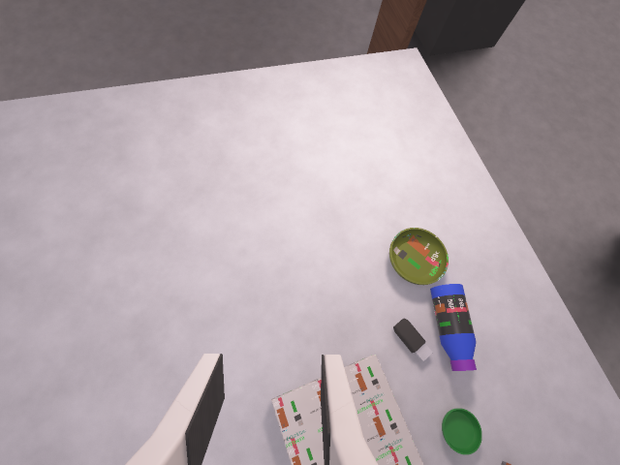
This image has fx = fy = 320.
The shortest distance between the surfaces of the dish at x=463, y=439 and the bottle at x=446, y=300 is 4.4 cm.
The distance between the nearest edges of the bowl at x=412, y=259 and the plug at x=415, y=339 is 5.1 cm.
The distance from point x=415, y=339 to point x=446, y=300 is 6.8 cm.
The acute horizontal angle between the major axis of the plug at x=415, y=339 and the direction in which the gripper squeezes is 52 deg.
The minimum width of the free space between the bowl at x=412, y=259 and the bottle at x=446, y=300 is 0.6 cm.
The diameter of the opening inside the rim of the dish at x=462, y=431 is 4.7 cm.
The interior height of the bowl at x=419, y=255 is 1.9 cm.
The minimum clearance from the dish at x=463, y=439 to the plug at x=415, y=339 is 6.4 cm.
